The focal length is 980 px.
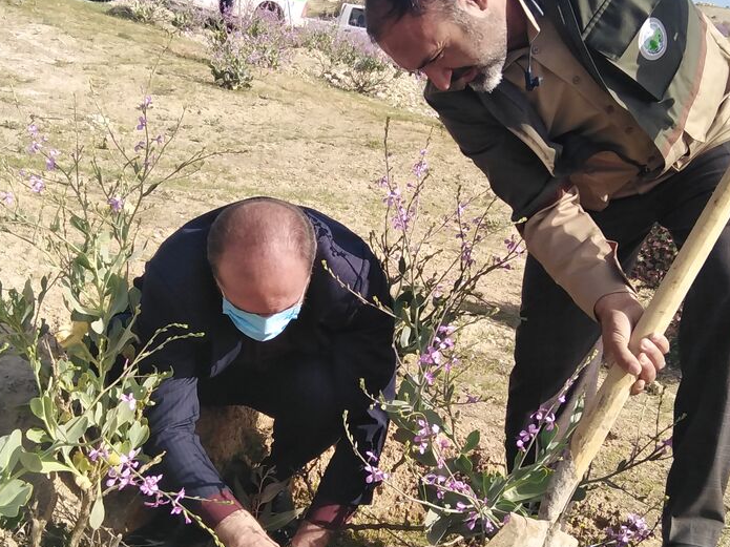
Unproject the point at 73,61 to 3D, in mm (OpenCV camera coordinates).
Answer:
(-2774, -2012, 9400)

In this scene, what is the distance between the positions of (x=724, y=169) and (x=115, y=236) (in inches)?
63.0

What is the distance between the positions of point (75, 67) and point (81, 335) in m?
7.10

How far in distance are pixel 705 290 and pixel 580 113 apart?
54cm

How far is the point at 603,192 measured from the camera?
2597 millimetres

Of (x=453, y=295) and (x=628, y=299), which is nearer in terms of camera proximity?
(x=628, y=299)

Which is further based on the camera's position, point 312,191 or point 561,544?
point 312,191

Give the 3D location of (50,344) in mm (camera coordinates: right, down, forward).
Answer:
(-844, 193, 2632)

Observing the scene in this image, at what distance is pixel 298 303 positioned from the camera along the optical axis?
2.52 metres

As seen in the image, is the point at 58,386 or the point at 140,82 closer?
the point at 58,386

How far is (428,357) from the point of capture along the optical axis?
2.57 metres

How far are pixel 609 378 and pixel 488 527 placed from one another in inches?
20.6

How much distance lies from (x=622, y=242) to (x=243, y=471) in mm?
1370

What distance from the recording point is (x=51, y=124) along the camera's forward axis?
22.6 ft

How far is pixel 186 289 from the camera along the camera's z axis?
2538mm

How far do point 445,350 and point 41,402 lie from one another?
1096mm

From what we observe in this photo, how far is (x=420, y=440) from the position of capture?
2.59 metres

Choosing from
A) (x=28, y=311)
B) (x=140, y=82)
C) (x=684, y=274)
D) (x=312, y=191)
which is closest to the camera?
(x=684, y=274)

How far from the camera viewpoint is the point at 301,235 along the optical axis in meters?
2.46

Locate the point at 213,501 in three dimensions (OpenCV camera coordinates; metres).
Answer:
(-0.38, 0.57, 2.43)

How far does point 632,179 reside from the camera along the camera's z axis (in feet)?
8.40

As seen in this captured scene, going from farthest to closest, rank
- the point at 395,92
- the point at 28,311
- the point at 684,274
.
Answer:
the point at 395,92
the point at 28,311
the point at 684,274

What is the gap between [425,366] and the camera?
2.59 meters
